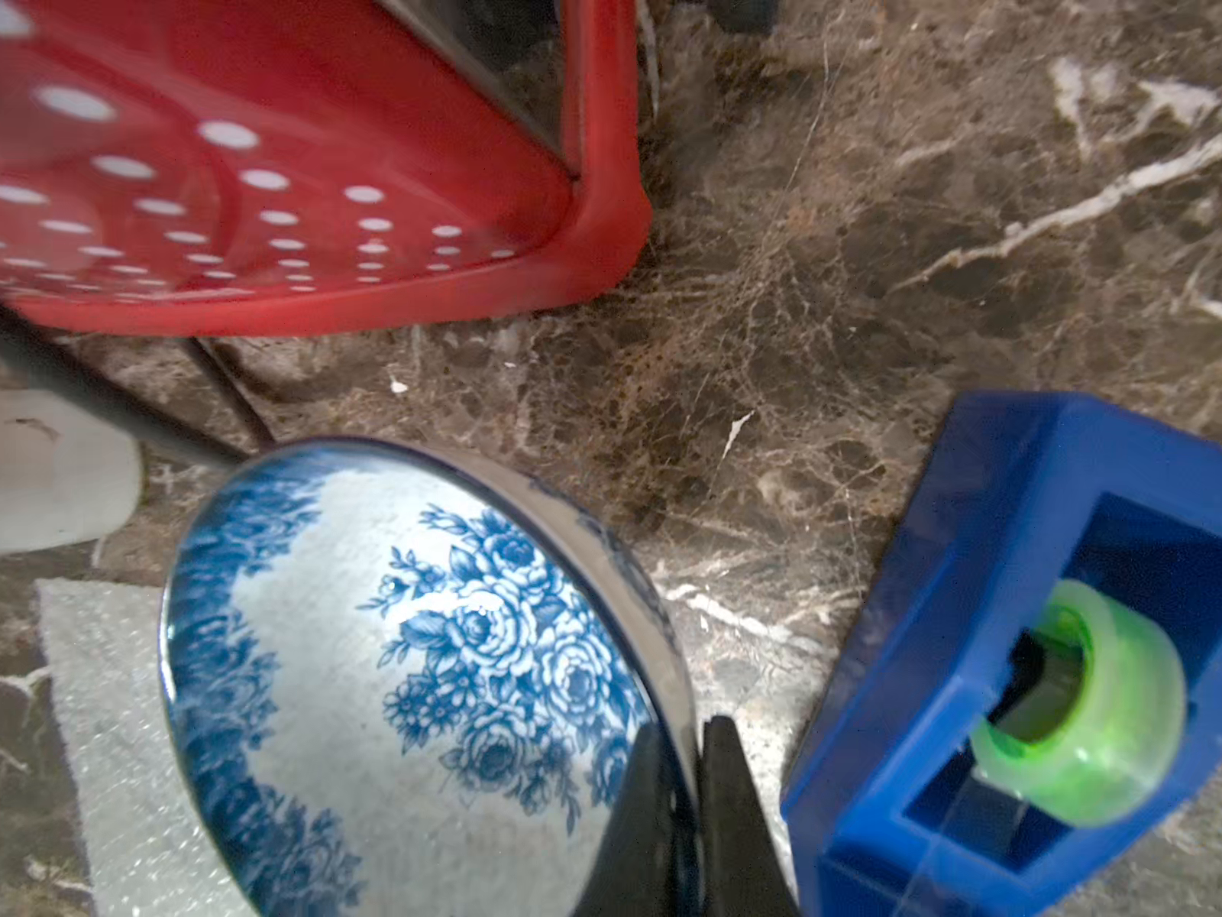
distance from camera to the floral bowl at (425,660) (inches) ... 5.1
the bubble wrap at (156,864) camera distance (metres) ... 0.258
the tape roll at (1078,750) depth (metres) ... 0.096
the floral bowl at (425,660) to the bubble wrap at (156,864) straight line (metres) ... 0.279
